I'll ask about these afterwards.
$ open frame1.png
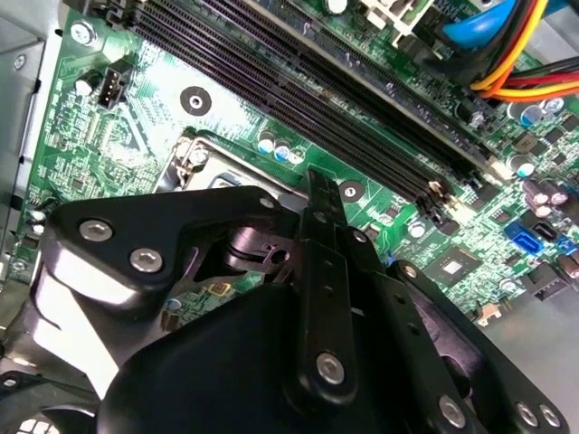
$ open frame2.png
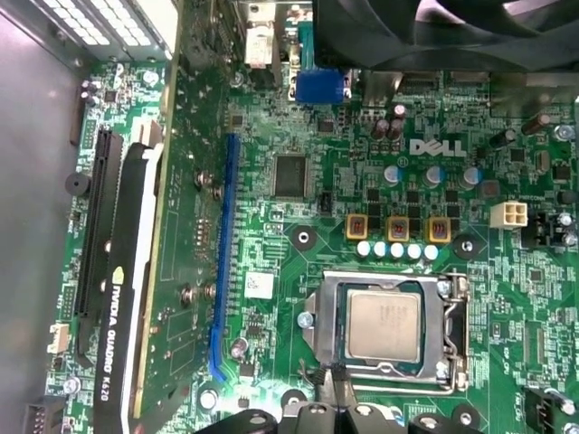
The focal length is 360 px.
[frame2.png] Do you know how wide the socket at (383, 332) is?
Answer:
Approx. 51 millimetres.
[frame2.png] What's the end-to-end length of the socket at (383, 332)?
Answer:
Approx. 74 millimetres.
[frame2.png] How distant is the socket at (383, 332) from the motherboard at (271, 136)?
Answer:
Approx. 106 millimetres.
